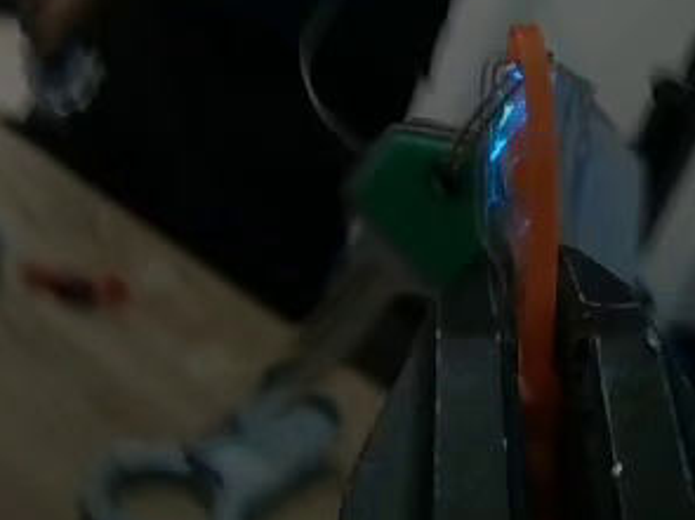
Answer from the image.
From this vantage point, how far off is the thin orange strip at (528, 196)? 10.1 centimetres.
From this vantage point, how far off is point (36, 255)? 56.3 centimetres.
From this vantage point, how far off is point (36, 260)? 55.7 centimetres.
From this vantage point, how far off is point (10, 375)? 45.0 centimetres.
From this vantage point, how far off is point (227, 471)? 43.5 centimetres.
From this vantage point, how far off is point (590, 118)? 13.8 centimetres.
